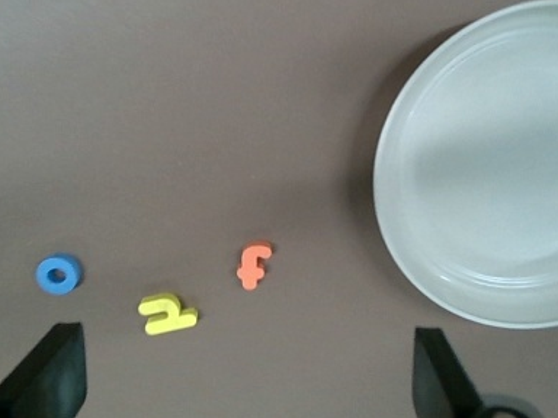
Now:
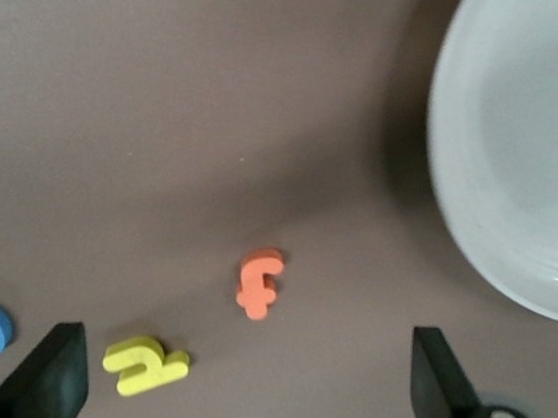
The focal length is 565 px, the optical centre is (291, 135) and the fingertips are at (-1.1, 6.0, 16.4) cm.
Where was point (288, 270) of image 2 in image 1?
[275, 257]
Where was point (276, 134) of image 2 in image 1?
[277, 165]
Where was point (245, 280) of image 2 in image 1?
[244, 260]
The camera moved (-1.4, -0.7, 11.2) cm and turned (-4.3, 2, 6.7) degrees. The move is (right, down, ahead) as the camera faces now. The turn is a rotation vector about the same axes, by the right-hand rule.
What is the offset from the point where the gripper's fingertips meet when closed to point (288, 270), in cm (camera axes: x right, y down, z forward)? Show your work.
Same point in image 1: (275, 257)
Lens distortion: small
With the camera's turn undone = (275, 257) rotated by (4.3, -2, -6.7) degrees = (267, 216)
Disparity in y = 216 - 270 = -54 px
Pixels from centre = 216 - 135 = 81 px
Depth = (focal length * move down - pixels from centre * move ahead) / disparity = (565 * (-0.7) - 81 * 11.2) / (-54) = (-395.5 - 907.2) / (-54) = -1302.7 / (-54) = 24.1 cm
Right of the camera = (x - centre x) * depth / focal length = (288 - 291) * 24.1 / 565 = -0.1 cm
Down from the camera = (y - centre y) * depth / focal length = (270 - 135) * 24.1 / 565 = 5.8 cm
Offset = (right, down, depth) - fingertips = (-0.1, 5.8, 24.1) - (-1.1, 6.0, 16.4) = (1.0, -0.2, 7.7) cm
Between the fingers? no
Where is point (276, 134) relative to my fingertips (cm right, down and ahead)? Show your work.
Same point in image 1: (277, 165)
Lens distortion: small
With the camera's turn undone = (277, 165) rotated by (4.3, -2, -6.7) degrees = (258, 125)
Disparity in x = 258 - 276 = -18 px
Pixels from centre = 258 - 291 = -33 px
Depth = (focal length * move right - pixels from centre * move ahead) / disparity = (565 * (-1.4) - (-33) * 11.2) / (-18) = (-791 - (-369.6)) / (-18) = -421.4 / (-18) = 23.4 cm
Right of the camera = (x - centre x) * depth / focal length = (276 - 291) * 23.4 / 565 = -0.6 cm
Down from the camera = (y - centre y) * depth / focal length = (134 - 135) * 23.4 / 565 = 0.0 cm
Offset = (right, down, depth) - fingertips = (-0.6, 0.0, 23.4) - (-1.1, 6.0, 16.4) = (0.5, -6.0, 7.0) cm
Between the fingers? no
